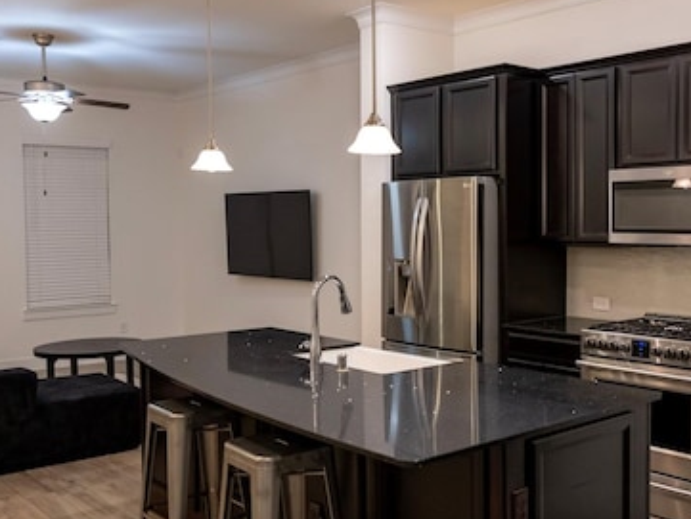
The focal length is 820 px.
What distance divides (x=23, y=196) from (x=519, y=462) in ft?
22.6

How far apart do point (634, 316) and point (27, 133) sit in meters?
6.05

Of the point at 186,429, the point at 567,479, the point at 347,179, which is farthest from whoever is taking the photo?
the point at 347,179

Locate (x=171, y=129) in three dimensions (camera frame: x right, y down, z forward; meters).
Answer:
(-1.87, -1.41, 9.13)

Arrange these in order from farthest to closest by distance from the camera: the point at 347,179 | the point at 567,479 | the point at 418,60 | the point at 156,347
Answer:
the point at 347,179
the point at 418,60
the point at 156,347
the point at 567,479

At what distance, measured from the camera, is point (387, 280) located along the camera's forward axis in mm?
5277

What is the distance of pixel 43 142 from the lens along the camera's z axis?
8.28 metres

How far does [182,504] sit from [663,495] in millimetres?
2384

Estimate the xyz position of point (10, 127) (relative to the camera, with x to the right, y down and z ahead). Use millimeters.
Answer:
(-3153, -1251, 8098)

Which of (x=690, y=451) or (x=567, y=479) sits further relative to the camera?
(x=690, y=451)

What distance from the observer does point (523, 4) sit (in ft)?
17.1

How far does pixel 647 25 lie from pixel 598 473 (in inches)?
115

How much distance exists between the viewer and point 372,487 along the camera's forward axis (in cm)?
290

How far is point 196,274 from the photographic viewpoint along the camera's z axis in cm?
904

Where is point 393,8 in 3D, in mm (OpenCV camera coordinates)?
(316, -1631, 5341)

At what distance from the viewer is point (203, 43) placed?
21.4 ft

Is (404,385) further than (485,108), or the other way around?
(485,108)

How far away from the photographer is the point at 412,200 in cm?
507

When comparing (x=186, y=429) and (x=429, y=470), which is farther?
(x=186, y=429)

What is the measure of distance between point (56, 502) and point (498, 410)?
311 centimetres

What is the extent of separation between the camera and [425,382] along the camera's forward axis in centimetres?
309

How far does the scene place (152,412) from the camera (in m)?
3.54

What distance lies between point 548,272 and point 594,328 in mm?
729
